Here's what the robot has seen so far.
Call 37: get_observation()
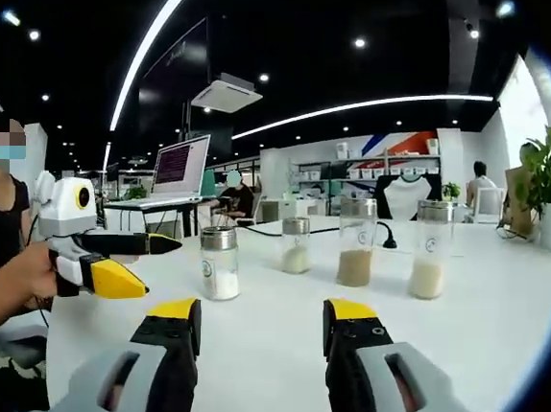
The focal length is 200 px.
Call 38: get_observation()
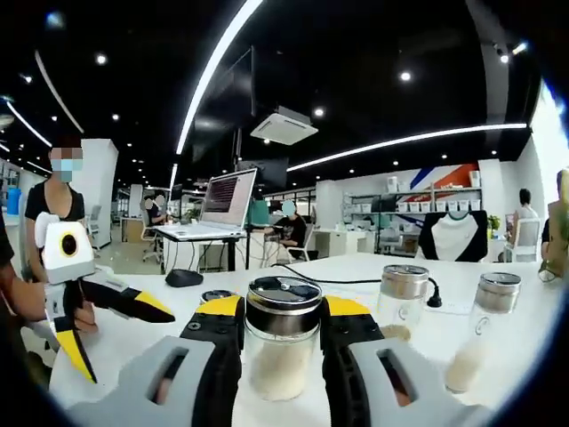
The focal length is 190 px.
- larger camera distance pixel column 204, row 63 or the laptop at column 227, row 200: pixel column 204, row 63
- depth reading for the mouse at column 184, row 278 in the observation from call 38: 38.5 cm
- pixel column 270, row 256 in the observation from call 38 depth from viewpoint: 226.0 cm
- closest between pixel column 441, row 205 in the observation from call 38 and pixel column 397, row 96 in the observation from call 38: pixel column 397, row 96 in the observation from call 38
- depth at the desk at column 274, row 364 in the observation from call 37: 12.0 cm
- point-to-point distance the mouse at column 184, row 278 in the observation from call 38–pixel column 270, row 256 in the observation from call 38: 191.5 cm
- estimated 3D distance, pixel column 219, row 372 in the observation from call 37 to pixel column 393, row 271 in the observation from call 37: 29.9 cm
